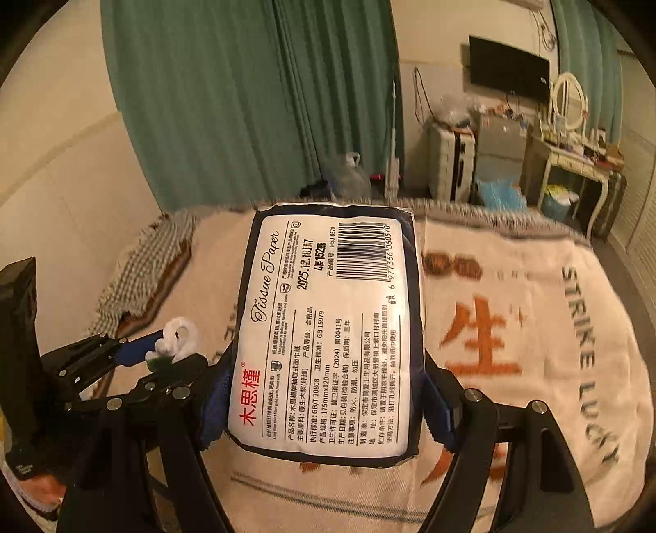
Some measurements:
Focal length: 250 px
### How far into the scene is the tissue pack near <328, 328>, counting from the camera (inches)? Reply in plain English.
Close to 3.5 in.

### Distance of pixel <345, 219> from the lens (inches)? Reply in plain English.
The camera is 4.3 in from pixel <345, 219>.

### Of pixel <157, 182> and pixel <468, 127>, which is a longer way from the camera? Reply in plain English.
Pixel <468, 127>, by depth.

### Can you tell me which is farther away, pixel <529, 263> or pixel <429, 190>? Reply in plain English.
Looks like pixel <429, 190>.

### Camera-to-pixel <372, 155> range (inches)? Reply in plain English.
Roughly 80.6 in from the viewpoint.

